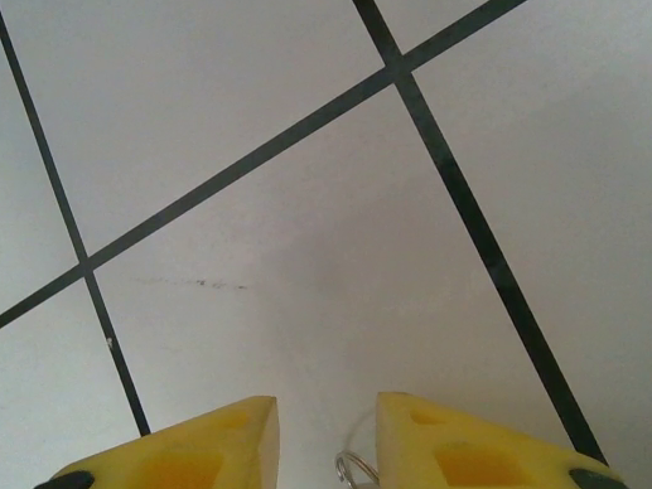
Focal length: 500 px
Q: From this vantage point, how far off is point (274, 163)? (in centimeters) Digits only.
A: 11.3
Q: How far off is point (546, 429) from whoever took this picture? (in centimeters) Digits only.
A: 9.3
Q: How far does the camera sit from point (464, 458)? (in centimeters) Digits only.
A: 7.2
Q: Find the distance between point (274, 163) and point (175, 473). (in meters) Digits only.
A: 0.067
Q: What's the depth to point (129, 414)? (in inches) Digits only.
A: 5.3
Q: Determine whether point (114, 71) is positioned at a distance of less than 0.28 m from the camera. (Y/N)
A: Y
